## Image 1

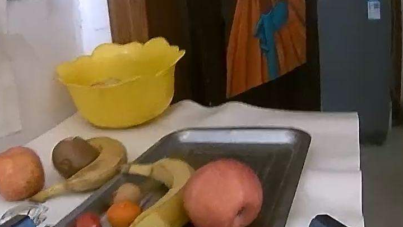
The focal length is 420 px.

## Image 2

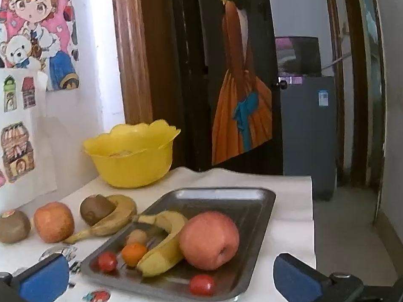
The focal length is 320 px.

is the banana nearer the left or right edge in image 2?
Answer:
left
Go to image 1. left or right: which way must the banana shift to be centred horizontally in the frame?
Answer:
right
